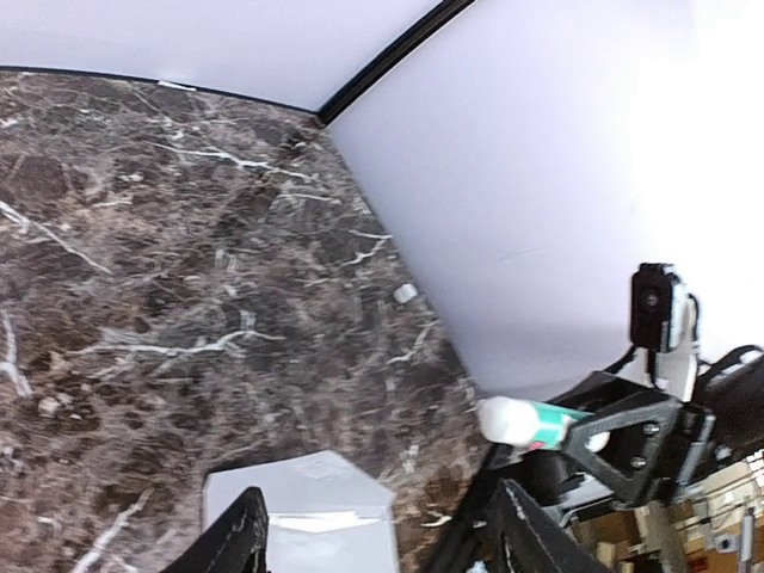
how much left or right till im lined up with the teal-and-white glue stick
Right 68 millimetres
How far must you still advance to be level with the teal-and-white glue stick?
67 millimetres
